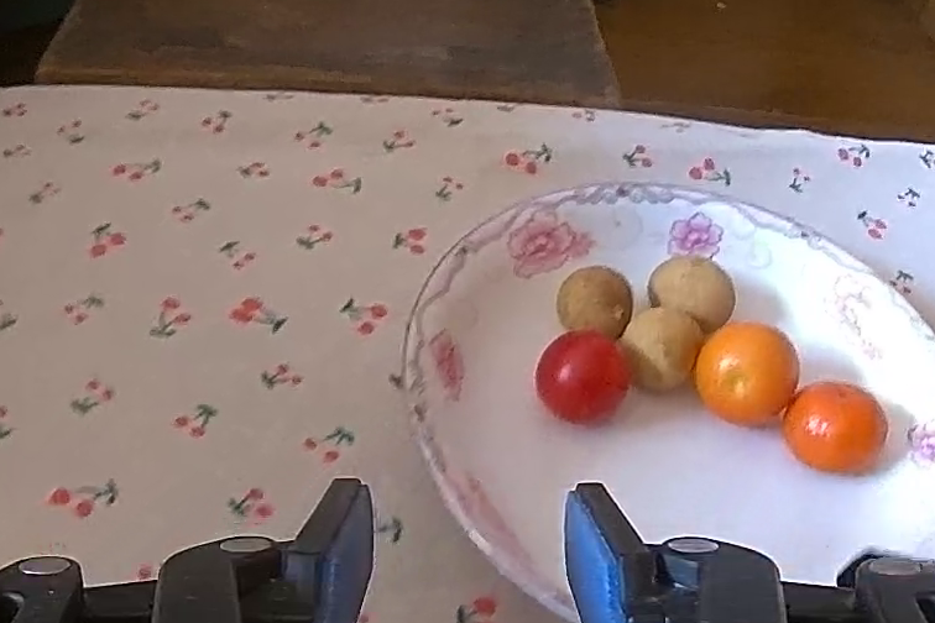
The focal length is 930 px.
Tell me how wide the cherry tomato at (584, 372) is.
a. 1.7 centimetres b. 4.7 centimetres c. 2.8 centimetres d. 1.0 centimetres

c. 2.8 centimetres

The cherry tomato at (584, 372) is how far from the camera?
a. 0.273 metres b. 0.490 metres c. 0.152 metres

a. 0.273 metres

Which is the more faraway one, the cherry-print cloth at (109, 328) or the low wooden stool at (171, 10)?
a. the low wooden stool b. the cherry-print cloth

a. the low wooden stool

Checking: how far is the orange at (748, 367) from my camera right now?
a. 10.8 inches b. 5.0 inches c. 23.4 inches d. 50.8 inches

a. 10.8 inches

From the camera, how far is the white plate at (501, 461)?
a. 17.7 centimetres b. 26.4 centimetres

b. 26.4 centimetres

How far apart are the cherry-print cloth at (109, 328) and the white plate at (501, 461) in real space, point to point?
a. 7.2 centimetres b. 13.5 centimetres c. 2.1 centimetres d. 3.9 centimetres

b. 13.5 centimetres

